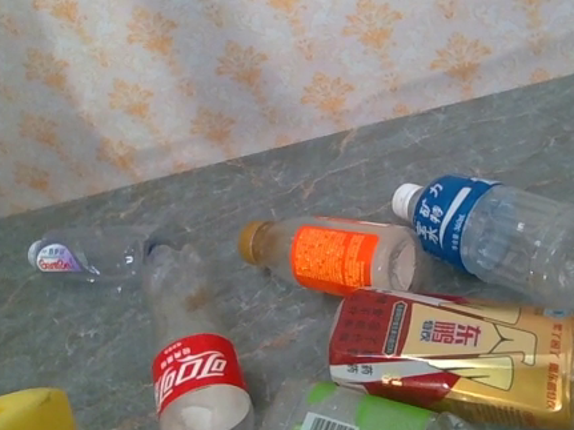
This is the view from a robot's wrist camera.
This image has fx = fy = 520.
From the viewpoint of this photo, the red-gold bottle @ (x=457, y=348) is 28 centimetres away.
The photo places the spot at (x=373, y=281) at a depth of 35 centimetres.
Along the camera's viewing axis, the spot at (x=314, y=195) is 51 centimetres out.
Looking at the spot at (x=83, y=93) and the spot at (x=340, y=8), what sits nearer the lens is the spot at (x=340, y=8).
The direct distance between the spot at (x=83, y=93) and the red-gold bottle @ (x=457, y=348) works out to 51 centimetres.
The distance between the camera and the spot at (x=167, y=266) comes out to 44 centimetres.
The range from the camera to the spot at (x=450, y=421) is 27 centimetres.
